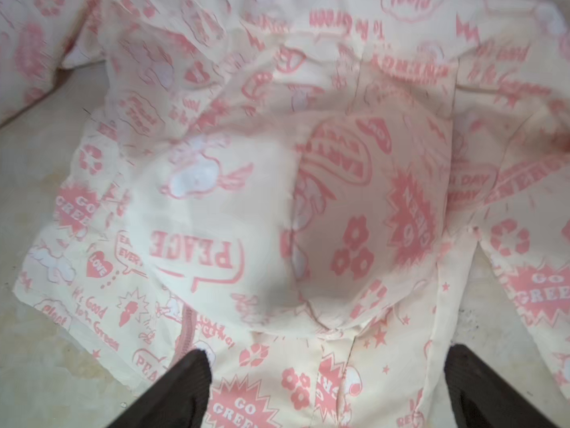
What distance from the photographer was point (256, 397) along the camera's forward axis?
258 mm

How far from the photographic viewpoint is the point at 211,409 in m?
0.272

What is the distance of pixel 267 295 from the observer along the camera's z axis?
133 mm

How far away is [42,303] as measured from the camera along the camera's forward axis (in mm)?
360

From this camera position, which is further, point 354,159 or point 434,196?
point 434,196

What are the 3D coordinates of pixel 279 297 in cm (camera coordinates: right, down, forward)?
(-0.2, 3.8, 13.3)

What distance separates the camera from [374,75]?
24.4 cm

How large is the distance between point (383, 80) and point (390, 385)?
0.254 meters

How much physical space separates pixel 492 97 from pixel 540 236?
120mm

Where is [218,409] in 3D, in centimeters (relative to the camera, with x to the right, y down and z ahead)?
(-6.2, 17.6, 26.9)

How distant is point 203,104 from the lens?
1.037ft

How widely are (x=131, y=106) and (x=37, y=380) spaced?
311mm

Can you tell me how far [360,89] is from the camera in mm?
247

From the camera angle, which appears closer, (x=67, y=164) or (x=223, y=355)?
(x=223, y=355)

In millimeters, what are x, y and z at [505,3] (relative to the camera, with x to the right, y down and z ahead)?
(172, -154, 188)

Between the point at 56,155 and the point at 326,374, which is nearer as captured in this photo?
the point at 326,374

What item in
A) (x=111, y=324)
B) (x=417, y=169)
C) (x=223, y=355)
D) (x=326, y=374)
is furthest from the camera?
(x=111, y=324)

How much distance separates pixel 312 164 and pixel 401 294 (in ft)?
0.385

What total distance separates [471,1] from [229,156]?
217 millimetres

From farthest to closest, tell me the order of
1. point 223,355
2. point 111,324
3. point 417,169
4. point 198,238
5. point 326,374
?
1. point 111,324
2. point 223,355
3. point 326,374
4. point 417,169
5. point 198,238

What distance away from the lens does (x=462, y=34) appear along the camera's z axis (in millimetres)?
202

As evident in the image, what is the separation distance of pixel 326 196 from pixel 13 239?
0.437 m

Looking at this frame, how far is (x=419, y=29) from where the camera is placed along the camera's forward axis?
219mm
